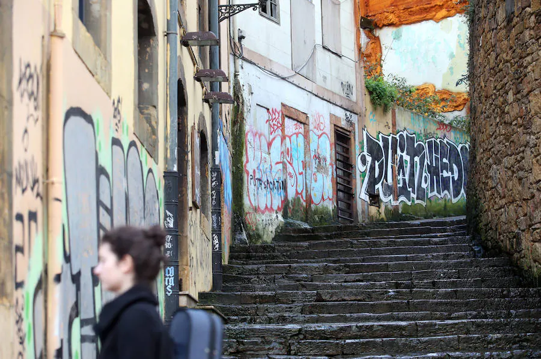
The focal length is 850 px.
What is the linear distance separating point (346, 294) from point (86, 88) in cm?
625

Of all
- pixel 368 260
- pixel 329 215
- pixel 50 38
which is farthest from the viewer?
pixel 329 215

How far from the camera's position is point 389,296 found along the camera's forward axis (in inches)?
418

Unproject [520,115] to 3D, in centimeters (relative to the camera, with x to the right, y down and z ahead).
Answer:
(320, -82, 1092)

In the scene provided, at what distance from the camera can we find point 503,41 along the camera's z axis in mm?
11727

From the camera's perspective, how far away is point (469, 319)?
9672 millimetres

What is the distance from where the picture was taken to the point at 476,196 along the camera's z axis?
44.3ft

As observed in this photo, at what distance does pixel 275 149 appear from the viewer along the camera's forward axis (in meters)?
17.8

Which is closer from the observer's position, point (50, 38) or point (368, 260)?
point (50, 38)

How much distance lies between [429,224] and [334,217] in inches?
193

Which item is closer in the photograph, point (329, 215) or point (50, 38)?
point (50, 38)

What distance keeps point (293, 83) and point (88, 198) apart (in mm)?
13799

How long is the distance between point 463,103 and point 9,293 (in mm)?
23437

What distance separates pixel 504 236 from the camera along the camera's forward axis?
11742 millimetres

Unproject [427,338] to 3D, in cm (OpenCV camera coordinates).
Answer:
(166, 168, 898)

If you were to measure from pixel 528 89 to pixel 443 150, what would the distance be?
43.0 feet

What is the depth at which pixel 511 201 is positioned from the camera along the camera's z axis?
446 inches

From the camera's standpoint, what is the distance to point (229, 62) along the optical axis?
1606 centimetres

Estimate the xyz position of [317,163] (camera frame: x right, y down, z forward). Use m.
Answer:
(1.05, -0.36, 19.14)

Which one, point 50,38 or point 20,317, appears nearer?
point 20,317

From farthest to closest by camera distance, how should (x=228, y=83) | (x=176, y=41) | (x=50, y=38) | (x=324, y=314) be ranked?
(x=228, y=83) → (x=324, y=314) → (x=176, y=41) → (x=50, y=38)

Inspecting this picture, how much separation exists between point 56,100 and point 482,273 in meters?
8.08

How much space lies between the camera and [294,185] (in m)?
18.3
